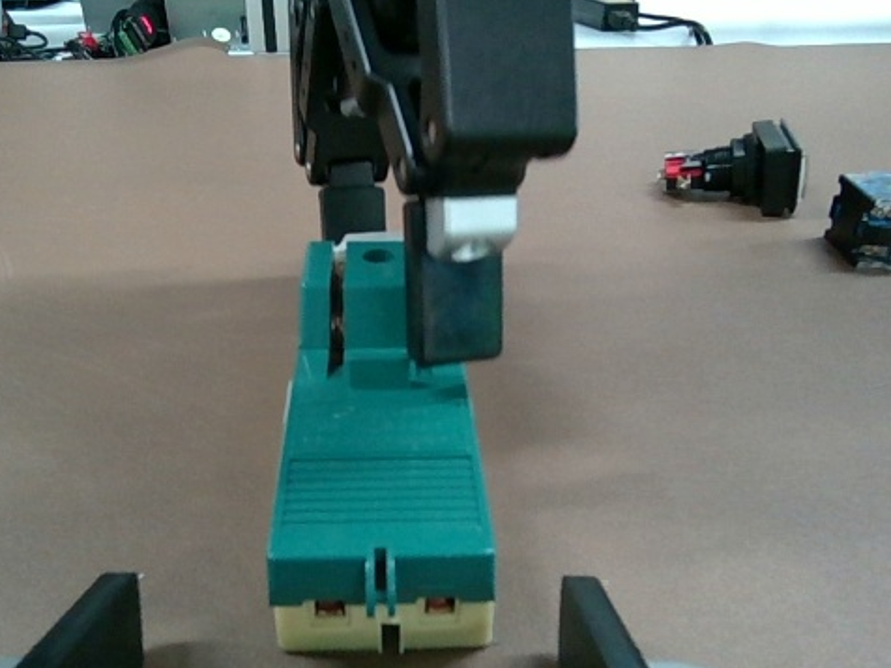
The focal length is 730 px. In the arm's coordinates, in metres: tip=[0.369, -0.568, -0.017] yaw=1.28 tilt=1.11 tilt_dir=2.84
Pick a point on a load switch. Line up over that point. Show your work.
Load switch: pixel (382, 508)
Going straight down, the gripper lands at: (351, 620)
Gap right in the image ~ 0.008 m
Gap up in the image ~ -0.002 m
Image right, in the arm's axes = (cos(yaw), sin(yaw)) = (cos(1.28), sin(1.28)) = (0.287, 0.958)
Image up, in the arm's axes = (-sin(yaw), cos(yaw)) = (-0.958, 0.287)
Move = gap right * image right + gap up * image up = 0.008 * (0.287, 0.958) + (-0.002) * (-0.958, 0.287) = (0.004, 0.007) m
Target = tip + move = (0.369, -0.568) + (0.004, 0.007) = (0.373, -0.561) m
Length of the move = sqrt(0.004**2 + 0.007**2) = 0.008 m
Lined up to begin with (within 0.02 m)? 0.008 < 0.02, so yes
